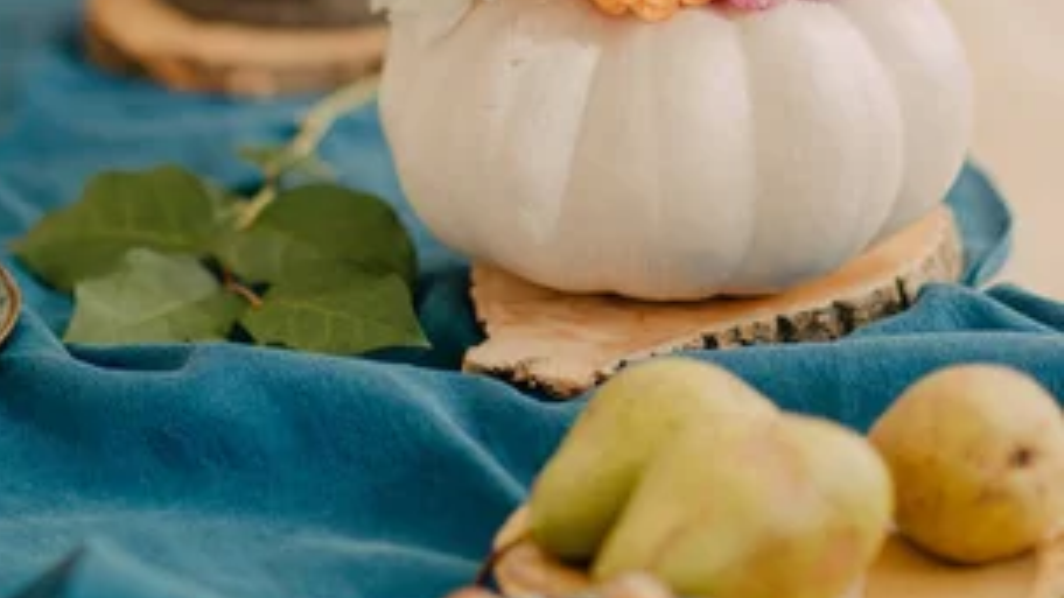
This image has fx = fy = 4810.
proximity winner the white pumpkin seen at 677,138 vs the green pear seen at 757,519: the green pear
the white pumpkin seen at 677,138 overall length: 0.17m
